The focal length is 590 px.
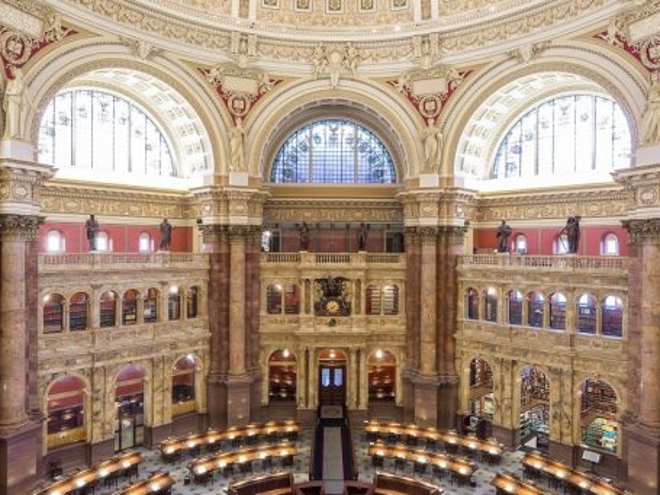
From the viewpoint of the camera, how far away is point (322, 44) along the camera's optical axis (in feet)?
102

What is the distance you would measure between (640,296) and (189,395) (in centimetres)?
2371

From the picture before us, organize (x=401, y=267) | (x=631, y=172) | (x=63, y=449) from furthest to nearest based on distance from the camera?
1. (x=401, y=267)
2. (x=63, y=449)
3. (x=631, y=172)

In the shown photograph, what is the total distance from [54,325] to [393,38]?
2207cm

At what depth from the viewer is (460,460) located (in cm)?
2592

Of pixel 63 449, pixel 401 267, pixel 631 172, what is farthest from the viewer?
pixel 401 267

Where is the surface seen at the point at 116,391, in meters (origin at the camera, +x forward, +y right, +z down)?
(31.45, -11.30, 7.61)

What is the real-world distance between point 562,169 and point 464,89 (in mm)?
6803

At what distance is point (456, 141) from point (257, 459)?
1867cm

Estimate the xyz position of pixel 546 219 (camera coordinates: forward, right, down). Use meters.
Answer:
(31.07, 11.44, -1.46)

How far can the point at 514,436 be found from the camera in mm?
29813

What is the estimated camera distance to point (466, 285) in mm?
31622

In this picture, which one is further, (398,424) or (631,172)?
(398,424)

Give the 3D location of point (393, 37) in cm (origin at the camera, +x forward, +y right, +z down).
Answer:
(3054, 331, -1090)

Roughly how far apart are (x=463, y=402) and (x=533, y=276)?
324 inches

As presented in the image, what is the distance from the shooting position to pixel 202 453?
29.0 m

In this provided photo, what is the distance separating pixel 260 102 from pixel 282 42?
3272 millimetres

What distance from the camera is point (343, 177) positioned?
35.8m

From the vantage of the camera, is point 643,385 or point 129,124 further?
point 129,124

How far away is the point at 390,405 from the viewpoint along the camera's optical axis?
3377 cm

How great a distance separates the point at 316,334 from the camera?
107 ft

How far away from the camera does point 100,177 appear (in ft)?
100

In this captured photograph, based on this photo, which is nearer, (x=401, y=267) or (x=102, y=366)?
(x=102, y=366)
